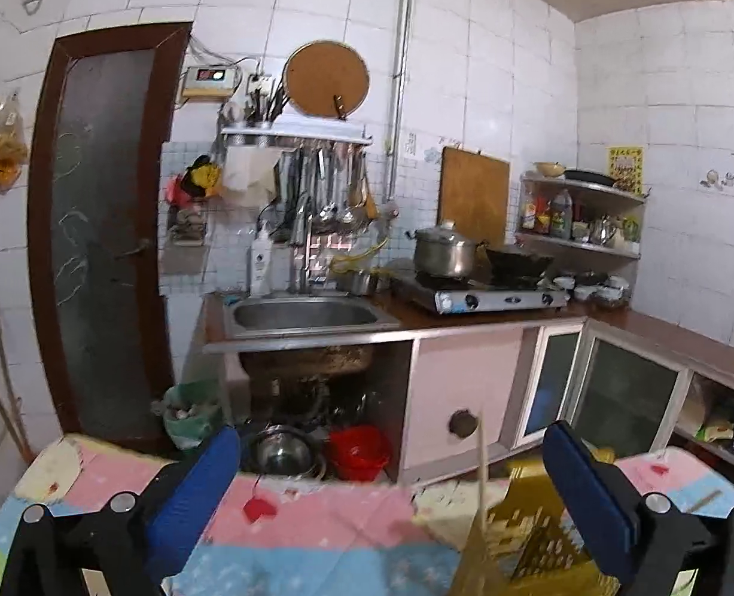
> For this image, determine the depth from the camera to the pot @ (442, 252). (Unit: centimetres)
~131.5cm.
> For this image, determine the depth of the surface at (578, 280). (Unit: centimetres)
~191.2cm.
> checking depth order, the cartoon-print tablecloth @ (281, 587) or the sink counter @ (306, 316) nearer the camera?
The cartoon-print tablecloth.
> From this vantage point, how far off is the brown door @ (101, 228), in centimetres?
~117.1cm.
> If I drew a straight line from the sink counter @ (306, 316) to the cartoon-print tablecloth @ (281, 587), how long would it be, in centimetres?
~95.2cm.
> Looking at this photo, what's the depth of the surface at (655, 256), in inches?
~61.6in.
